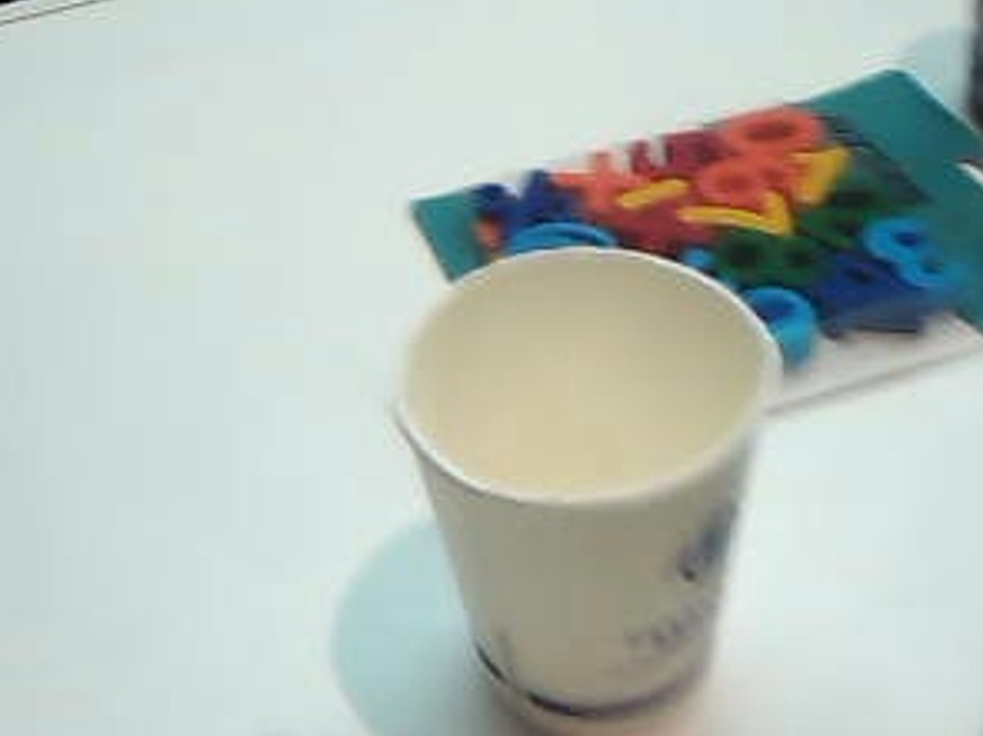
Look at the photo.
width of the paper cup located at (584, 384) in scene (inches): 2.5
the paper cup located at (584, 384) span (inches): 3.9
